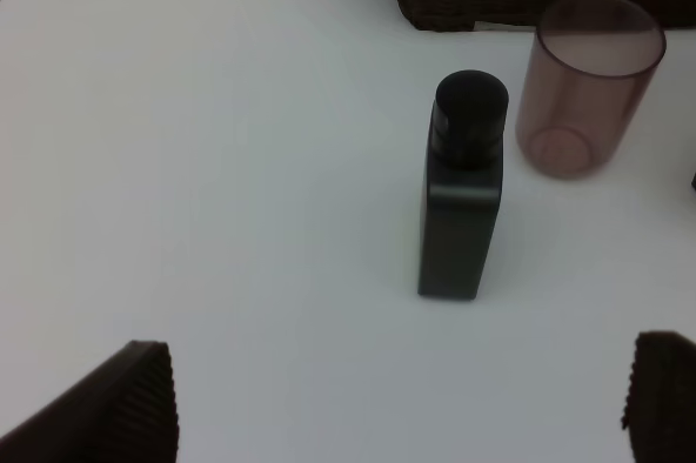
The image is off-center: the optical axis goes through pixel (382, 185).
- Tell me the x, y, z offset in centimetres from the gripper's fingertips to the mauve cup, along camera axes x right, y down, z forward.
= [11.8, -10.6, 27.6]
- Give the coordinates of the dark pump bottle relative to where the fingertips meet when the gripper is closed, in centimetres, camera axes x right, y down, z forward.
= [3.2, -4.4, 18.2]
